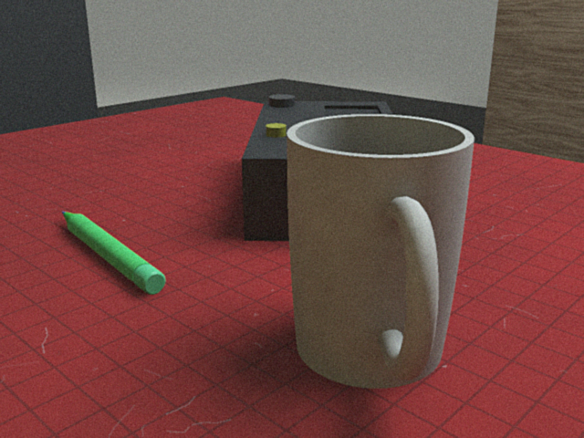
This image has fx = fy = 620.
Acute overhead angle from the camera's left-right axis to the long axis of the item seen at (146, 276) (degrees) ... 52
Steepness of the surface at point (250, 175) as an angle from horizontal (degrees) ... 90
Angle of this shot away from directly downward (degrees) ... 69
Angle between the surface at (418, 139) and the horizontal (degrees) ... 90
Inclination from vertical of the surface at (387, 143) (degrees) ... 0
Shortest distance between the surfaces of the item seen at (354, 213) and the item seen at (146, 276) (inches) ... 3.2
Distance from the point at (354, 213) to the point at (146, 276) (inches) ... 5.6
